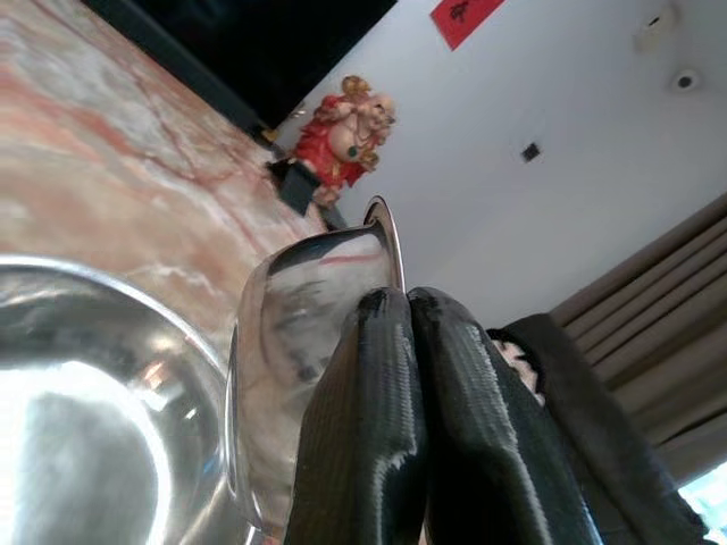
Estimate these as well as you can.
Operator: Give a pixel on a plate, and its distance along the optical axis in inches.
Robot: (x=90, y=410), 8.1 inches
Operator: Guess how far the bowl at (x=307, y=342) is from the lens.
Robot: Around 4.8 inches
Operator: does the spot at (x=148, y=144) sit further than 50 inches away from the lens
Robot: No
